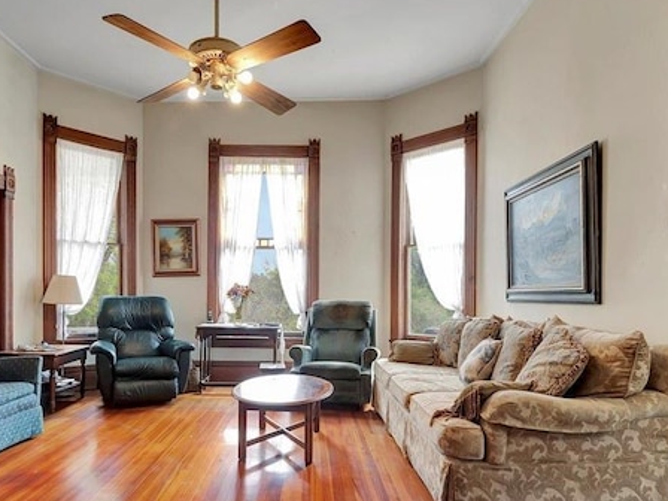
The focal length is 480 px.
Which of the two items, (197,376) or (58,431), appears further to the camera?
(197,376)

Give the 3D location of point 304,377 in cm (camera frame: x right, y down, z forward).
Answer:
(-25, 106, 388)

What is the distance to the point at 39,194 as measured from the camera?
4939 mm

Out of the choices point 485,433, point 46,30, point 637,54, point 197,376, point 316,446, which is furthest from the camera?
point 197,376

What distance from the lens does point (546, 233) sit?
3799 millimetres

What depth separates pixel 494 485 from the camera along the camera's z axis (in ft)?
7.64

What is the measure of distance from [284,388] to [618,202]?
2432 millimetres

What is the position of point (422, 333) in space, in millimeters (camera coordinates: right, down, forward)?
(992, 957, 5539)

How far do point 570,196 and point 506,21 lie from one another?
188cm

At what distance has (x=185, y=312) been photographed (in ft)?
18.6

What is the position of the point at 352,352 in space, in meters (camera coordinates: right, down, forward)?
(0.18, 1.07, 4.95)

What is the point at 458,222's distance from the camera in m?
5.35

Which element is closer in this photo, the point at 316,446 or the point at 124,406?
the point at 316,446

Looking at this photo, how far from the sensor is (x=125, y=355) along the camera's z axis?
15.6 ft

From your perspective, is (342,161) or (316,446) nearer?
(316,446)

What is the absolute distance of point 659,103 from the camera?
2760 millimetres

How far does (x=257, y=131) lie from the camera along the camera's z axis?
5.89m

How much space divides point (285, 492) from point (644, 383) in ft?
6.30

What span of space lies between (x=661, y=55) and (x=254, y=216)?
412 centimetres

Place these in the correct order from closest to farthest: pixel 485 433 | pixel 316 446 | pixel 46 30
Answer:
pixel 485 433, pixel 316 446, pixel 46 30

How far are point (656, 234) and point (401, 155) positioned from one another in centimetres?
334

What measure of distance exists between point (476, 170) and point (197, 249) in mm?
3257

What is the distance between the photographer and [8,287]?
433 cm
